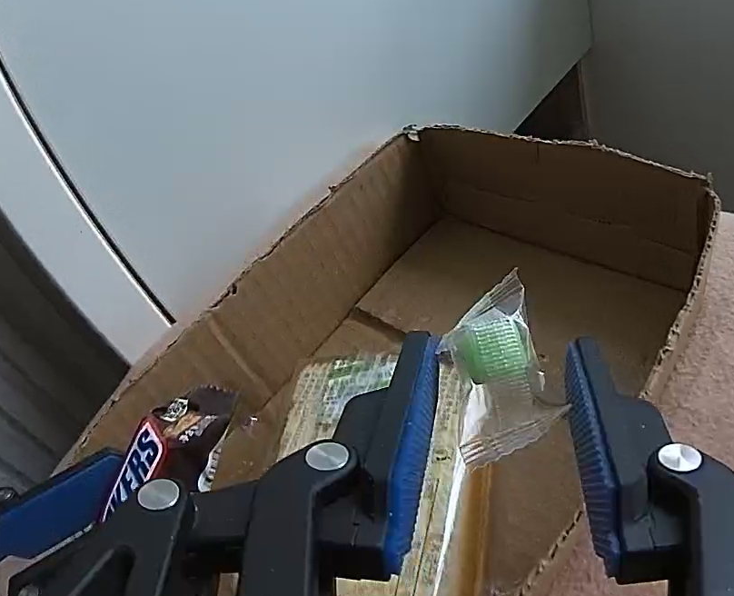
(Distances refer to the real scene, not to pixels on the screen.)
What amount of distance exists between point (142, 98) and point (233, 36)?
2.75 inches

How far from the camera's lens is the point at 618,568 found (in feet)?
0.218

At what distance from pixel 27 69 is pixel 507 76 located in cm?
45.6

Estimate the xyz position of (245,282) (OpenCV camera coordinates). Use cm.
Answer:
(-5.4, -0.6, 24.3)

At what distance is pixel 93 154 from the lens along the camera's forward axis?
0.275 meters

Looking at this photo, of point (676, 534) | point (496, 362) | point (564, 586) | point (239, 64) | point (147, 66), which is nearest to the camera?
point (676, 534)

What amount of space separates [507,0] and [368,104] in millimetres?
212

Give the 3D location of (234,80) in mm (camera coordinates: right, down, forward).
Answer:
(-87, -129, 322)

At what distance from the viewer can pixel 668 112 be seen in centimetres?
63.0

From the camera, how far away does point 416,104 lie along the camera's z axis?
0.449m

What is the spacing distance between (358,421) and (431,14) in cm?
41.7

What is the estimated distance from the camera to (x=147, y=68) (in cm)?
27.8

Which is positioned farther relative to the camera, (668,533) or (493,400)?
(493,400)

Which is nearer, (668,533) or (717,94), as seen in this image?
(668,533)

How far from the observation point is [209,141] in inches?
12.83

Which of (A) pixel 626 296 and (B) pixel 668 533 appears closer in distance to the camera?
(B) pixel 668 533

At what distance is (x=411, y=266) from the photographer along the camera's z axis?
29.2 centimetres

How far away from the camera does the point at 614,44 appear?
2.017 feet

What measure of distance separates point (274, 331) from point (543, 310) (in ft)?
0.407

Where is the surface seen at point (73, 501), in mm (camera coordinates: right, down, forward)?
(-90, 63, 143)

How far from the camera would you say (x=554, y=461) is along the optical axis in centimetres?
19.9

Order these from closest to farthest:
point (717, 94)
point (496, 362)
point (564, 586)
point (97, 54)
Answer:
point (496, 362) < point (564, 586) < point (97, 54) < point (717, 94)

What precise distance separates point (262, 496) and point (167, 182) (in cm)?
27.5
